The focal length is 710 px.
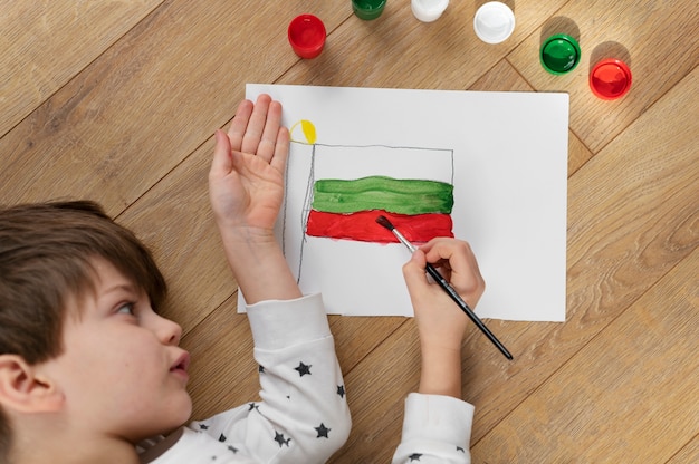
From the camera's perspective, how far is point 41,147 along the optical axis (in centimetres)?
95

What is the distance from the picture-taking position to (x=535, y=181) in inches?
36.7

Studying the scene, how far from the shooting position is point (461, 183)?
94 cm

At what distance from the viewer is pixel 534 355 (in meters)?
0.92

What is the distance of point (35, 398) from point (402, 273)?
0.45 m

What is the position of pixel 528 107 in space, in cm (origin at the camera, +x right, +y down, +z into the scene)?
(24, -16, 94)

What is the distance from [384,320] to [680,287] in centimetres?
39

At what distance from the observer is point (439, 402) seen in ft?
2.82

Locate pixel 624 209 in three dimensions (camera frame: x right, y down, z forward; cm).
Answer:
(36, -3, 93)

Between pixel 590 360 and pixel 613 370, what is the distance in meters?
0.03

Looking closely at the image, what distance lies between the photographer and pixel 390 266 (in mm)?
928

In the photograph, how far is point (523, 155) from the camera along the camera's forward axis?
0.93 m

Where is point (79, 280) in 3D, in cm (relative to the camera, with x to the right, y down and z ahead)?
(-29, 5, 76)

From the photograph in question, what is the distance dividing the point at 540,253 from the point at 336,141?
0.31 meters

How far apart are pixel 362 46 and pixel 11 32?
474 millimetres

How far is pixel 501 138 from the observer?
3.07ft

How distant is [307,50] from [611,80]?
0.40 m

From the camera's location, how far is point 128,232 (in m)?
0.86
